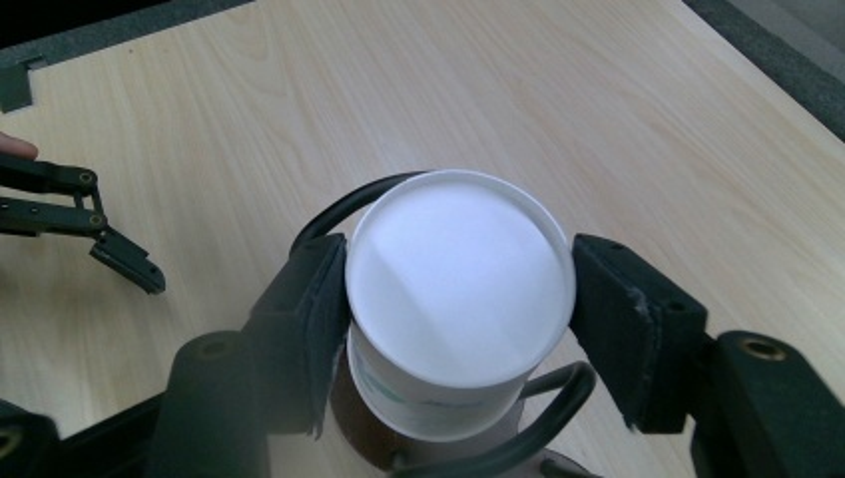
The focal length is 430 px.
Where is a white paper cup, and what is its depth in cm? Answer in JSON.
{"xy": [461, 271], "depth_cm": 9.0}
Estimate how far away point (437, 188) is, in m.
0.097
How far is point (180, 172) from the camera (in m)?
0.298
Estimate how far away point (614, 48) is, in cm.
35.0
